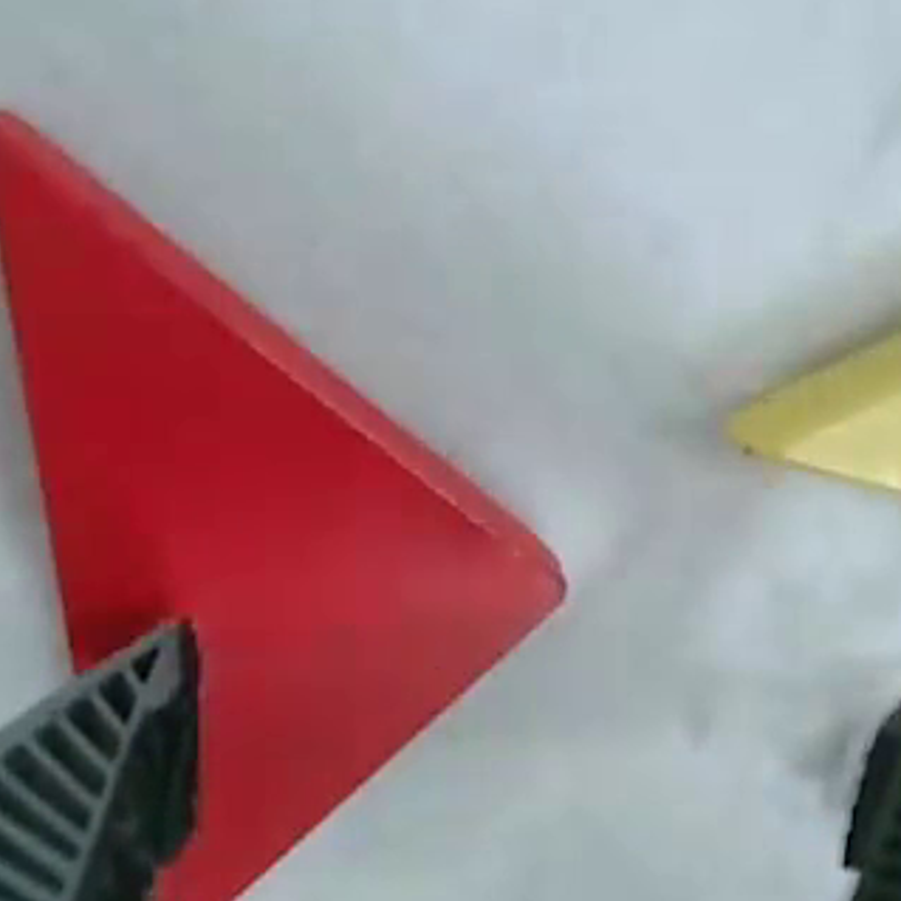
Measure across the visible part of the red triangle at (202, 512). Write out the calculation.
Physical size ≈ 3.8 cm
Edge pixels: (54, 545), (441, 460)
Size in the image = √((441 - 54)² + (545 - 460)²) = 396 px
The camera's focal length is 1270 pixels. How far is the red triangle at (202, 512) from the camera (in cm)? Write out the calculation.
Depth = focal length × physical size / size in the image = 1270 × 3.8 / 396 = 12.2 cm
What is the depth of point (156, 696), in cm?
10.9
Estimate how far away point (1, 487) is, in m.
0.13
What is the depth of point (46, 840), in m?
0.10
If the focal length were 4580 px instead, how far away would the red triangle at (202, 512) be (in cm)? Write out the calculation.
Depth = focal length × physical size / size in the image = 4580 × 3.8 / 396 = 43.9 cm
